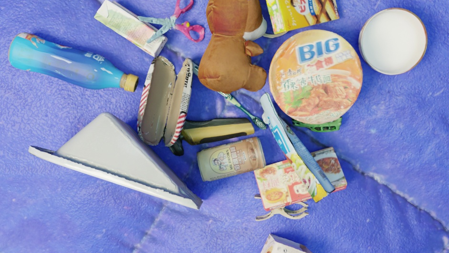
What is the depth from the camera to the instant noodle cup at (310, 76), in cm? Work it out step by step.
Edge pixels: (268, 76), (363, 76)
Actual size parallel to the image plane ≈ 16.1 cm
Apparent size = 363 - 268 = 95 px
Focal length ≈ 440 px
Depth = focal length × actual size / apparent size = 440 × 16.1 / 95 = 74.6 cm
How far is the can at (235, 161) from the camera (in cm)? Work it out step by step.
Edge pixels: (198, 167), (263, 151)
Actual size parallel to the image plane ≈ 11.9 cm
Apparent size = √((263 - 198)² + (167 - 151)²) = 67 px
Depth = focal length × actual size / apparent size = 440 × 11.9 / 67 = 78.1 cm
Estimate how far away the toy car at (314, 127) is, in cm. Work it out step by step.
Edge pixels: (292, 124), (341, 122)
Actual size parallel to the image plane ≈ 8.8 cm
Apparent size = √((341 - 292)² + (124 - 122)²) = 49 px
Depth = focal length × actual size / apparent size = 440 × 8.8 / 49 = 79.0 cm
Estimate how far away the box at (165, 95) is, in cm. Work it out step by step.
Edge pixels: (166, 58), (148, 145)
Actual size parallel to the image plane ≈ 15.0 cm
Apparent size = √((166 - 148)² + (145 - 58)²) = 89 px
Depth = focal length × actual size / apparent size = 440 × 15.0 / 89 = 74.2 cm
